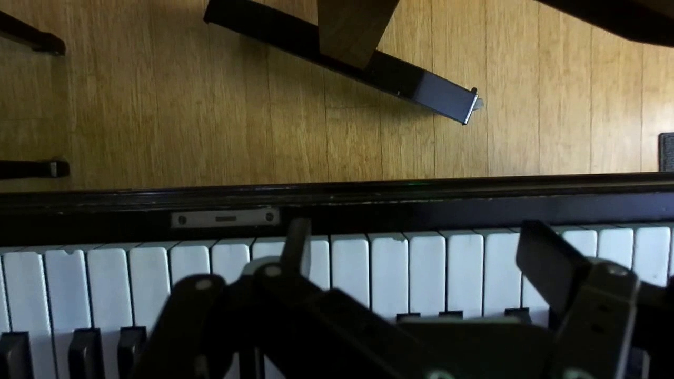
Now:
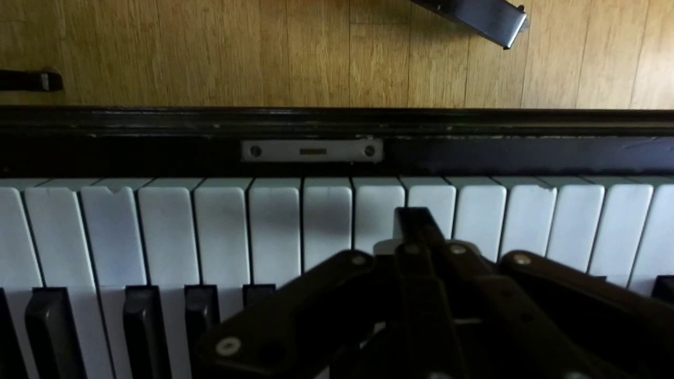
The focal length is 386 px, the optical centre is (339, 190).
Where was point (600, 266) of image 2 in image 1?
[455, 302]
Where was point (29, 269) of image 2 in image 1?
[1, 317]
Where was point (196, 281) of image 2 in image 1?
[129, 324]
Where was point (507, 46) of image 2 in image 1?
[464, 122]
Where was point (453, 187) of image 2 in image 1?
[326, 242]
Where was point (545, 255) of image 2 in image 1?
[409, 294]
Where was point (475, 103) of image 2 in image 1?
[444, 172]
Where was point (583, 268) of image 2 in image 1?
[442, 304]
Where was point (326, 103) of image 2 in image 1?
[307, 178]
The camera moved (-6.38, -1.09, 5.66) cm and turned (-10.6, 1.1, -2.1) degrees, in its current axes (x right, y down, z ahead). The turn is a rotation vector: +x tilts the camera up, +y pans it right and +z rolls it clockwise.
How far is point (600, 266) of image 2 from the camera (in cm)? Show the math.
Same point in image 1: (455, 302)
Lens distortion: small
Without the rotation = (455, 302) rotated by (10.6, -1.1, 2.1) degrees = (440, 231)
Parallax in x = 440 - 600 = -160 px
Pixels from centre = 440 - 339 = 101 px
Depth = (focal length · move right - pixels from centre · move ahead) / parallax = (386 · (-6.38) - 101 · 5.66) / (-160) = (-2462.68 - 571.66) / (-160) = -3034.34 / (-160) = 19.0 cm
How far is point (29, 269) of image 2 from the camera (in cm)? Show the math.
Same point in image 1: (1, 317)
Lens distortion: small
Without the rotation = (1, 317) rotated by (10.6, -1.1, 2.1) degrees = (-2, 231)
Parallax in y = 231 - 269 = -38 px
Pixels from centre = 231 - 190 = 41 px
Depth = (focal length · move down - pixels from centre · move ahead) / parallax = (386 · (-1.09) - 41 · 5.66) / (-38) = (-420.74 - 232.06) / (-38) = -652.8 / (-38) = 17.2 cm
